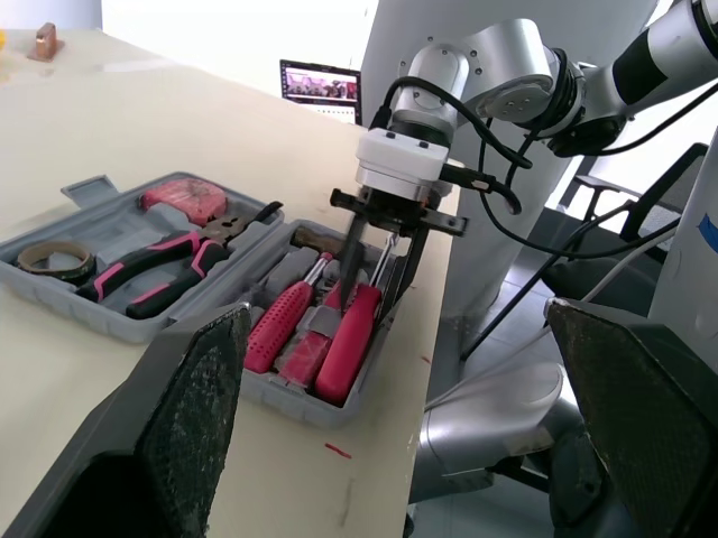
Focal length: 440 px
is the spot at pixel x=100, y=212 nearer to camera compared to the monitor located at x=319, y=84 Yes.
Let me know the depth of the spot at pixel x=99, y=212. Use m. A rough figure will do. 0.32 metres.
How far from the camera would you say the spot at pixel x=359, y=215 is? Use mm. 303 millimetres.
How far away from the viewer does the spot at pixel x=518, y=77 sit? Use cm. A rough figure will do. 31 centimetres.
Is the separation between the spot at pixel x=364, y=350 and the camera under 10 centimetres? No.
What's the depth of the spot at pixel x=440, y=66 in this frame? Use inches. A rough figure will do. 12 inches.
